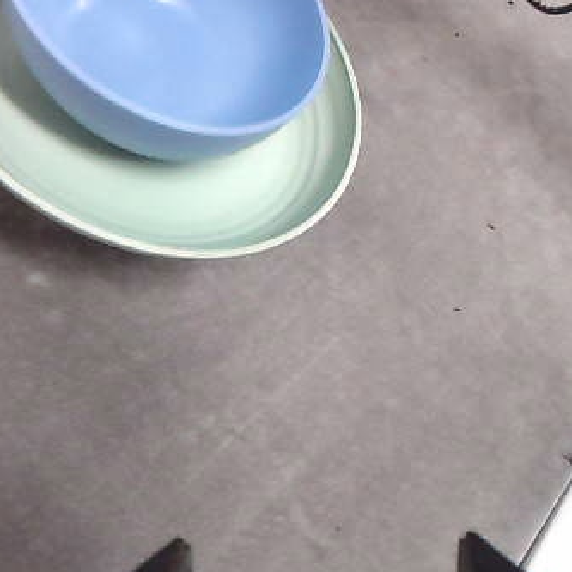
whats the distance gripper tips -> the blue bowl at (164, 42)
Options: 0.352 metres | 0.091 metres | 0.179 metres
0.352 metres
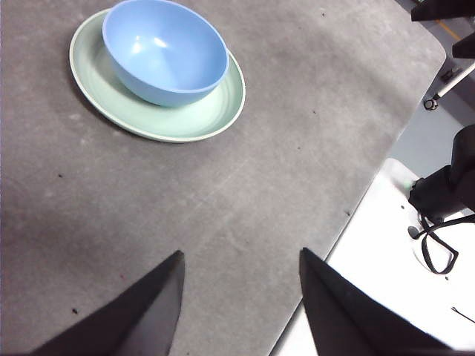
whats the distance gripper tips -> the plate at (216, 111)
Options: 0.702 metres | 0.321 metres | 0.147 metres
0.321 metres
